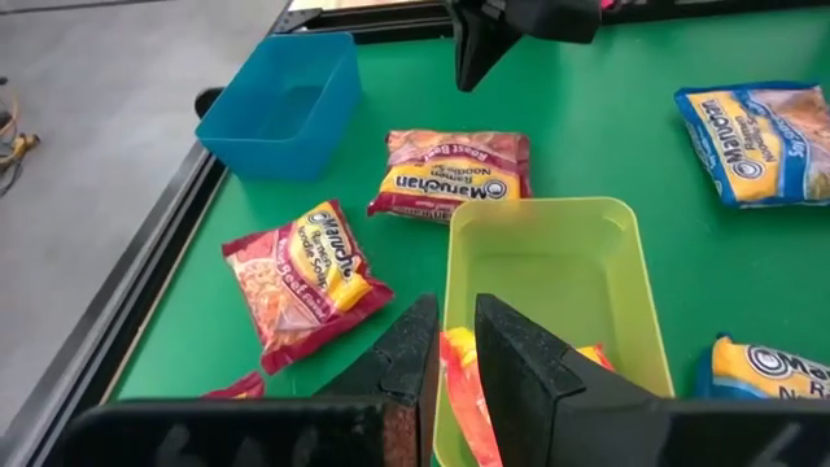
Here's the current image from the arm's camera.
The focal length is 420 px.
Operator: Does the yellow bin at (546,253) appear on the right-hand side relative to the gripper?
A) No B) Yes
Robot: B
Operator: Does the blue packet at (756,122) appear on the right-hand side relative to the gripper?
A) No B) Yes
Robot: B
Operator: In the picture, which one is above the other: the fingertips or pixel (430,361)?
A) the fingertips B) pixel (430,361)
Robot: A
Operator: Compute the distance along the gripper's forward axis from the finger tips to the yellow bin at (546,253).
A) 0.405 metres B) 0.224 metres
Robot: B
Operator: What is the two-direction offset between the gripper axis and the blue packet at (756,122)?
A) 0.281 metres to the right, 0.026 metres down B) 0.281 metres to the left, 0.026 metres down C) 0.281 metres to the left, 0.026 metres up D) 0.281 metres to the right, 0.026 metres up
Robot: D
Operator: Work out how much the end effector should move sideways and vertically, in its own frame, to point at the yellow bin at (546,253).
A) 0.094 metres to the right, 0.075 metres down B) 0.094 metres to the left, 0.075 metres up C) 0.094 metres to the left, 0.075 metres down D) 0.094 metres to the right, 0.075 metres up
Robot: A
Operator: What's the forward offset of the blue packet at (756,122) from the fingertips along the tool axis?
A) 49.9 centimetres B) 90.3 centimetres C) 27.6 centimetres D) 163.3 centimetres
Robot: C
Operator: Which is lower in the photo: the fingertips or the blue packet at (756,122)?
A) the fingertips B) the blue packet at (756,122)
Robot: A
